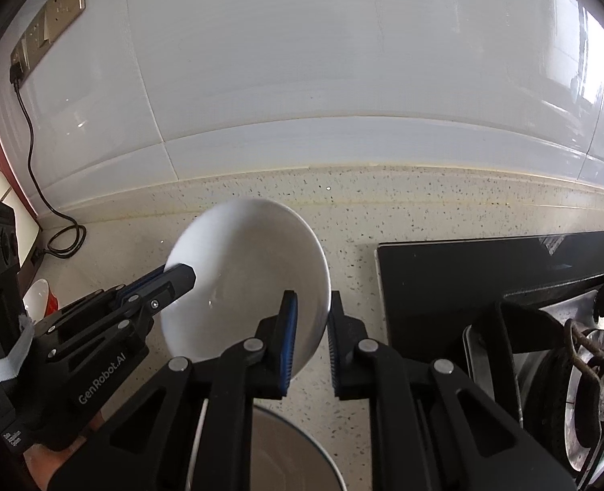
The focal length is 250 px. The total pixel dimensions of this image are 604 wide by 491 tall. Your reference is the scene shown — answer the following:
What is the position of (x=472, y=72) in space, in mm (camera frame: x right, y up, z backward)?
(159, 163, -149)

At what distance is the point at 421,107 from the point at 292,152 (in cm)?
13.8

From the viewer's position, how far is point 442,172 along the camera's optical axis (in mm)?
234

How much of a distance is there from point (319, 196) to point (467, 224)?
16.4 cm

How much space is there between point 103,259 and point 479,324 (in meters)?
0.403

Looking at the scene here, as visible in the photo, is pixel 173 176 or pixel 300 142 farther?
pixel 173 176

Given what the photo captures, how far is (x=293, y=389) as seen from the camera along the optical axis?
15.0 cm

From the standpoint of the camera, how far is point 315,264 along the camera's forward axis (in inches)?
4.84

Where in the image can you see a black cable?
(35,179)

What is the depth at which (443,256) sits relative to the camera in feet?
0.641

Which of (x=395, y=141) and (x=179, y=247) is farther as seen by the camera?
(x=395, y=141)

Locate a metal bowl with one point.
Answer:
(293, 459)

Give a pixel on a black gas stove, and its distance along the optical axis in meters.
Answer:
[489, 290], 0.165 meters

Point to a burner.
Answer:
(589, 390)

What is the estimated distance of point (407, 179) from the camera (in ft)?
0.793

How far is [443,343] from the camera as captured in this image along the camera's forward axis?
0.147 meters

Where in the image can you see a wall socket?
[48, 25]

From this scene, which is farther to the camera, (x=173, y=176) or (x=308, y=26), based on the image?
(x=173, y=176)

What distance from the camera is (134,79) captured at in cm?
17.3

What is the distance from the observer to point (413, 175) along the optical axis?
239 mm

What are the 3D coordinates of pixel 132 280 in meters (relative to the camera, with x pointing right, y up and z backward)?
(-0.189, -0.040, -0.228)

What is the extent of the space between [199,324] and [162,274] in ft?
0.124
